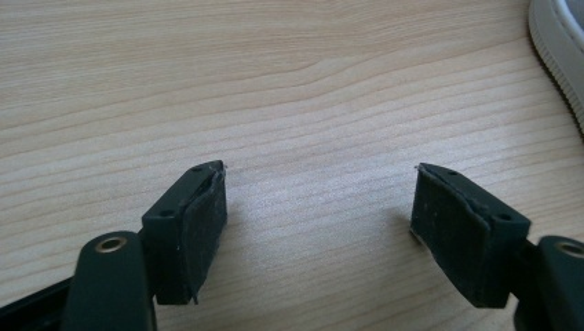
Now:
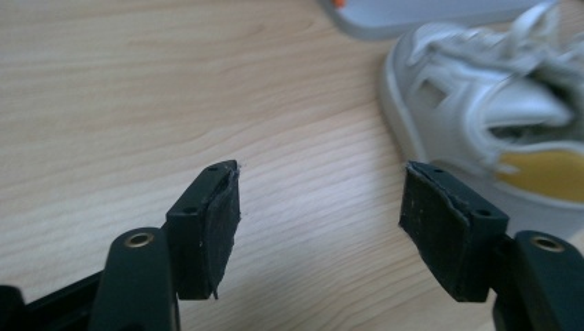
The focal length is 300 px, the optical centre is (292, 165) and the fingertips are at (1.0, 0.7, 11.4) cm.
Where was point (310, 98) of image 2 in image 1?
[440, 32]
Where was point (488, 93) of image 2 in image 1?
out of view
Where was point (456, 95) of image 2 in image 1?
out of view
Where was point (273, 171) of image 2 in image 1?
[397, 111]
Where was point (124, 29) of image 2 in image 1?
out of view
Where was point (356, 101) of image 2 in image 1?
[499, 37]
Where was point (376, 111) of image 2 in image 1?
[527, 50]
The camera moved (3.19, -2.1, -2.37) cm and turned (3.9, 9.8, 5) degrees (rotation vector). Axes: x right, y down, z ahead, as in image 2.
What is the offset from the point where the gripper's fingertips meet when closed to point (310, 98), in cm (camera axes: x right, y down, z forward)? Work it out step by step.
Match in image 1: (440, 32)
Lens distortion: small
Without the rotation = (440, 32) rotated by (-3.9, -9.8, -5) degrees = (368, 54)
Disparity in x = 368 - 310 = 58 px
Pixels from centre = 368 - 292 = 76 px
Depth = (focal length * move right - pixels from centre * move ahead) / disparity = (300 * 3.19 - 76 * (-2.37)) / 58 = (957 - (-180.12)) / 58 = 1137.12 / 58 = 19.6 cm
Right of the camera = (x - centre x) * depth / focal length = (310 - 292) * 19.6 / 300 = 1.2 cm
Down from the camera = (y - centre y) * depth / focal length = (98 - 165) * 19.6 / 300 = -4.4 cm
Offset = (right, down, depth) - fingertips = (1.2, -4.4, 19.6) - (1.0, 0.7, 11.4) = (0.2, -5.1, 8.2) cm
If I closed now, would that point be between the fingertips? no
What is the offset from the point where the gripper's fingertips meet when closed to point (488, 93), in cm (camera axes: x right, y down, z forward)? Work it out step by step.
Match in image 1: out of view, so can't triangulate
Depth ~ 14.5 cm
Right of the camera = (x - centre x) * depth / focal length = (488 - 292) * 14.5 / 300 = 9.5 cm
Down from the camera = (y - centre y) * depth / focal length = (93 - 165) * 14.5 / 300 = -3.5 cm
Offset = (right, down, depth) - fingertips = (9.5, -3.5, 14.5) - (1.0, 0.7, 11.4) = (8.5, -4.2, 3.1) cm
If I closed now, would that point be between the fingertips? no
